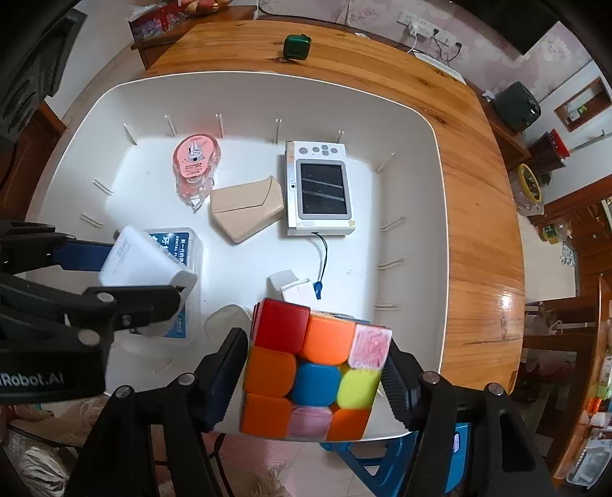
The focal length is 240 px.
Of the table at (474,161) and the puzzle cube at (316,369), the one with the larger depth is the table.
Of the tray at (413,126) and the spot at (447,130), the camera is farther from the spot at (447,130).
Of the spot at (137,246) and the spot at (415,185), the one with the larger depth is the spot at (415,185).
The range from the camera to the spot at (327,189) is 7 inches.
